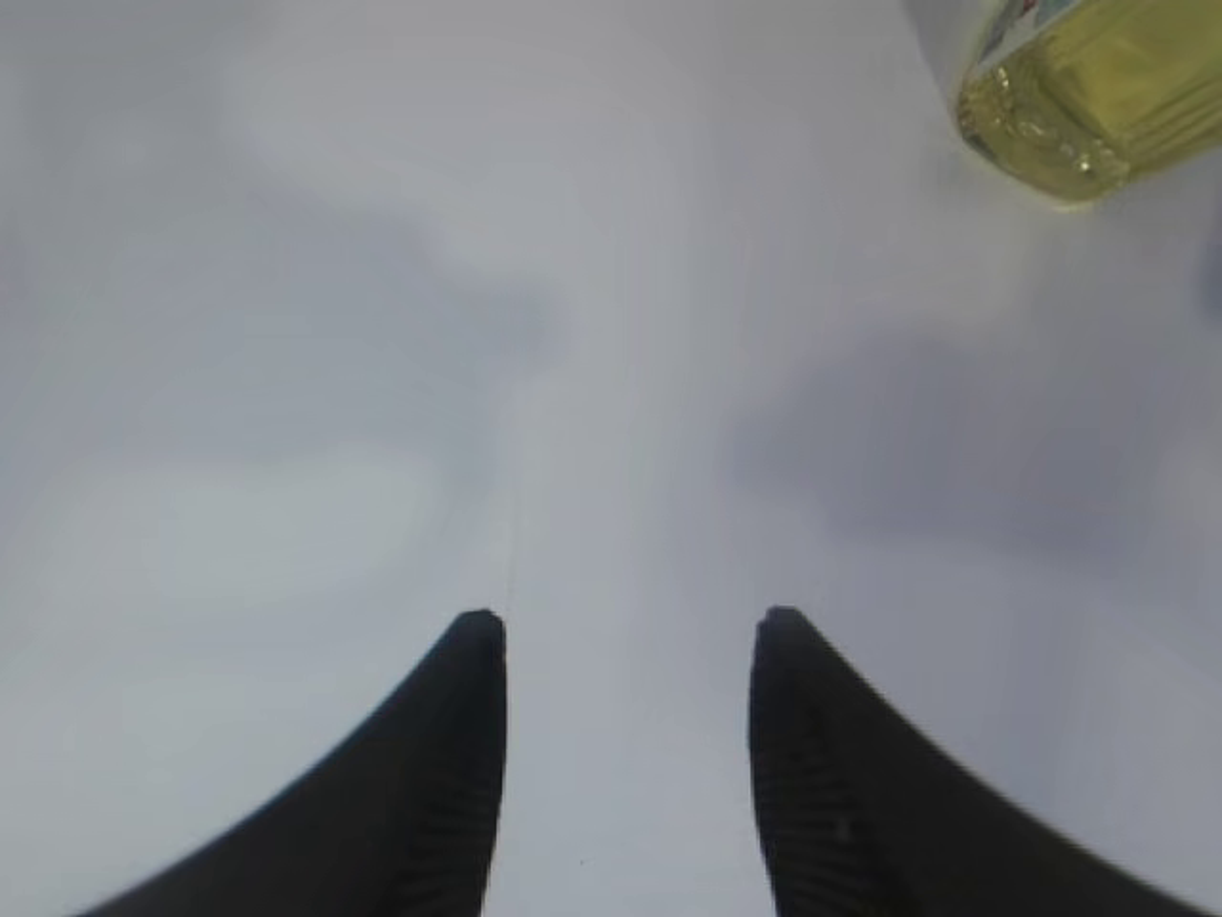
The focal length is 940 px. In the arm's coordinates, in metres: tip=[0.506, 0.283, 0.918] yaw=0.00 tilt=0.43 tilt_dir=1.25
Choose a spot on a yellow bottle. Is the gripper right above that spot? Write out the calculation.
Yellow bottle: pixel (1089, 94)
Going straight down, the gripper lands at: (544, 558)
Gap right in the picture ≈ 0.142 m
Gap up in the picture ≈ 0.127 m
Picture right, in the arm's axes = (cos(yaw), sin(yaw)) = (cos(0.00), sin(0.00)) = (1.000, 0.000)
Picture up, in the arm's axes = (-sin(yaw), cos(yaw)) = (0.000, 1.000)
Move = gap right × picture right + gap up × picture up = 0.142 × (1.000, 0.000) + 0.127 × (0.000, 1.000) = (0.142, 0.127) m
New position = tip + move = (0.506, 0.283) + (0.142, 0.127) = (0.648, 0.410) m
Distance to move = √(0.142² + 0.127²) = 0.191 m
Lined up (within 0.02 m)? 0.191 ≥ 0.02, so no
